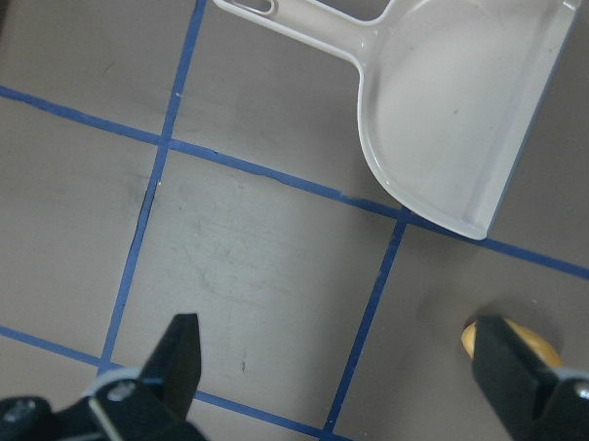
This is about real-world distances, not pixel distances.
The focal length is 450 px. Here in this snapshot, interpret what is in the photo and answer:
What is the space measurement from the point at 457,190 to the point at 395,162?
0.070 metres

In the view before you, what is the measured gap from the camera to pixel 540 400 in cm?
10.8

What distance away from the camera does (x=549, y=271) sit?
0.472m

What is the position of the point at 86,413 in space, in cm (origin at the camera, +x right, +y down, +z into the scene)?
(-4.7, 4.4, 10.3)

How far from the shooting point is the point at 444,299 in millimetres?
481

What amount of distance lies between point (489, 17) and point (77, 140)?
0.439m

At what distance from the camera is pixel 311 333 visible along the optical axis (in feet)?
1.616

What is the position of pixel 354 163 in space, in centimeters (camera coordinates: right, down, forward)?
(6.3, -6.0, 47.1)

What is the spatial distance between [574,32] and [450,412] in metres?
0.419

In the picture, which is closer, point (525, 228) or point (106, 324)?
point (525, 228)

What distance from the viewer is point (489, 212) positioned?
0.462m

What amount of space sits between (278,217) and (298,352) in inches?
5.96

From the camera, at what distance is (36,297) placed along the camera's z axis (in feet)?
1.654

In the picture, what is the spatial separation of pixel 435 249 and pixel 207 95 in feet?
0.949

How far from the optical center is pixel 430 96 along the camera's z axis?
451 mm

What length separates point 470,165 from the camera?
18.05 inches

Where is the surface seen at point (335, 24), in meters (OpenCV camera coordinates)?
(0.039, -0.184, 0.423)

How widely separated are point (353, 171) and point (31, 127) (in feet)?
1.135

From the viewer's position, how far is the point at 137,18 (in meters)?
0.468

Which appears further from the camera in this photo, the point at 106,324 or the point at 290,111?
the point at 106,324

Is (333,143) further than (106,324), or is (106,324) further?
(106,324)
